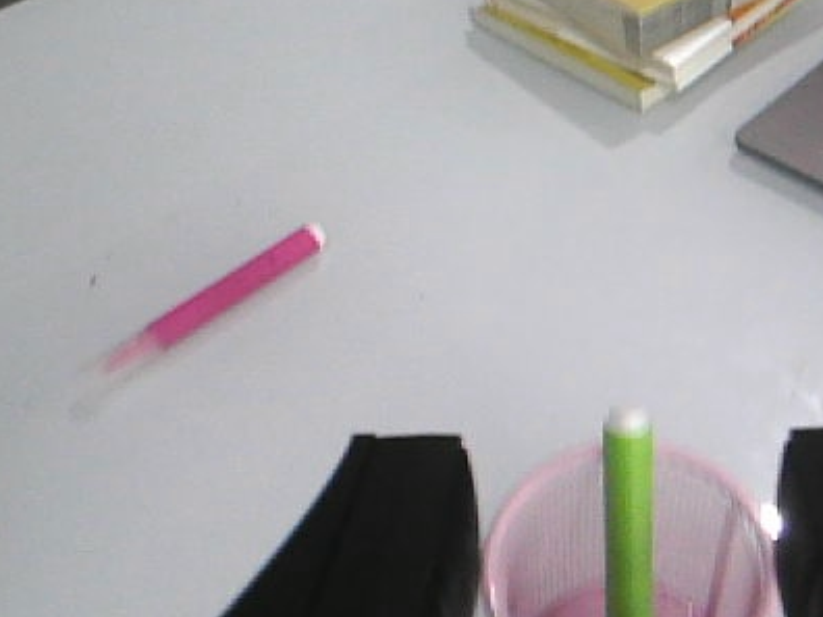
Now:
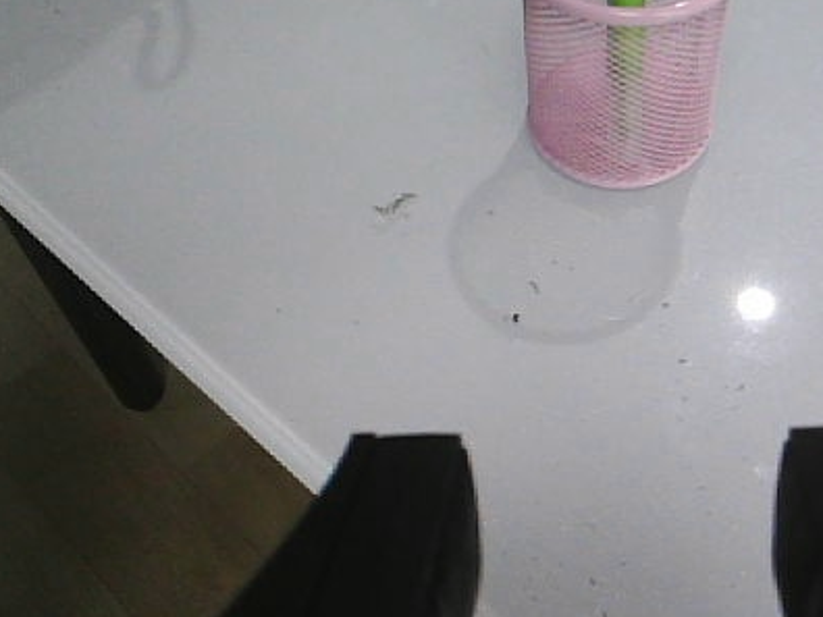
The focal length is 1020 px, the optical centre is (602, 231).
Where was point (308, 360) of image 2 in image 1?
out of view
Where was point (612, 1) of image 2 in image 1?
[613, 604]
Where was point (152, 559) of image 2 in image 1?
out of view
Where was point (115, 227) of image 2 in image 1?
out of view
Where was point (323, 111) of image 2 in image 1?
out of view
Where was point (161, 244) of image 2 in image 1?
out of view
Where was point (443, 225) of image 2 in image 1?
out of view
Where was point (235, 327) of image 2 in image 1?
out of view
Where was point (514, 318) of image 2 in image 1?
out of view
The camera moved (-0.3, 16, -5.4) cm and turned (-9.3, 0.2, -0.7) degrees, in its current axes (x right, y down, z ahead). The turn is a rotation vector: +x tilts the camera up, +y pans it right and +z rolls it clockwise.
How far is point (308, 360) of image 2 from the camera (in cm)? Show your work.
In image 1: out of view, so can't triangulate
Estimated depth ≈ 38.1 cm
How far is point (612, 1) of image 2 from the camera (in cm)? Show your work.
In image 1: (613, 604)
Lens distortion: small
With the camera's turn undone = (613, 604) rotated by (9.3, -0.2, 0.7) degrees = (606, 425)
Disparity in y = 425 - 1 = 424 px
Pixels from centre = 425 - 231 = 194 px
Depth = (focal length · move down - pixels from centre · move ahead) / disparity = (1020 · 16 - 194 · (-5.4)) / 424 = (16320 - (-1047.6)) / 424 = 17367.6 / 424 = 41.0 cm
